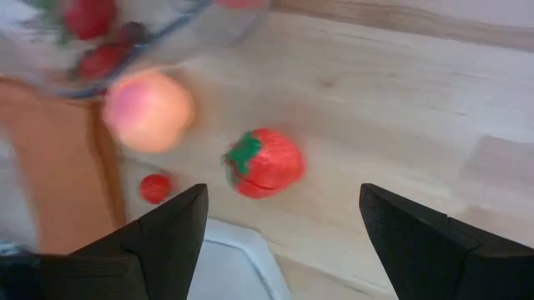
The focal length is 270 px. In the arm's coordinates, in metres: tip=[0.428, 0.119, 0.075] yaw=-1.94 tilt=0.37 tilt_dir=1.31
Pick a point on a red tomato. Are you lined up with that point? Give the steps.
Red tomato: at (89, 15)
Going straight down, the gripper lands at: (326, 134)
Error right in the picture ≈ -0.157 m
Error up in the picture ≈ 0.072 m
Picture right, in the arm's axes = (cos(yaw), sin(yaw)) = (cos(-1.94), sin(-1.94)) = (-0.361, -0.933)
Picture up, in the arm's axes = (-sin(yaw), cos(yaw)) = (0.933, -0.361)
Move = error right × picture right + error up × picture up = -0.157 × (-0.361, -0.933) + 0.072 × (0.933, -0.361) = (0.124, 0.120) m
New position = tip + move = (0.428, 0.119) + (0.124, 0.120) = (0.552, 0.239) m
Length of the move = √(0.124² + 0.120²) = 0.173 m
Lined up (within 0.02 m)? 0.173 ≥ 0.02, so no
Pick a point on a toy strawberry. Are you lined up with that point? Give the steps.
Toy strawberry: at (264, 158)
Going straight down, the gripper lands at: (326, 134)
Error right in the picture ≈ -0.027 m
Error up in the picture ≈ -0.005 m
Picture right, in the arm's axes = (cos(yaw), sin(yaw)) = (cos(-1.94), sin(-1.94)) = (-0.361, -0.933)
Picture up, in the arm's axes = (-sin(yaw), cos(yaw)) = (0.933, -0.361)
Move = error right × picture right + error up × picture up = -0.027 × (-0.361, -0.933) + (-0.005) × (0.933, -0.361) = (0.005, 0.027) m
New position = tip + move = (0.428, 0.119) + (0.005, 0.027) = (0.433, 0.146) m
Length of the move = √(0.005² + 0.027²) = 0.027 m
Lined up (within 0.02 m)? 0.027 ≥ 0.02, so no
